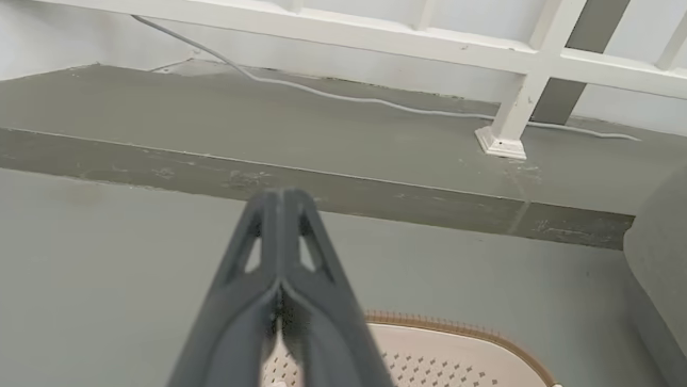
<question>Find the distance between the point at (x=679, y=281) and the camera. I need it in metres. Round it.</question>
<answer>Roughly 0.65 metres</answer>
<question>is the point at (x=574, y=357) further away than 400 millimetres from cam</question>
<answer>Yes</answer>
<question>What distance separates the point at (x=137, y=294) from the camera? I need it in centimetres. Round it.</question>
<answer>Roughly 63 centimetres</answer>
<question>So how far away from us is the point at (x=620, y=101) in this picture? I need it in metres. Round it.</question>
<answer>Roughly 1.16 metres</answer>
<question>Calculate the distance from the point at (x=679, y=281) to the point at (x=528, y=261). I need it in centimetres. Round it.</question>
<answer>Roughly 23 centimetres</answer>
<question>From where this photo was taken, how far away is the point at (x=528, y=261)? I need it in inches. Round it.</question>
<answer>Roughly 34 inches</answer>
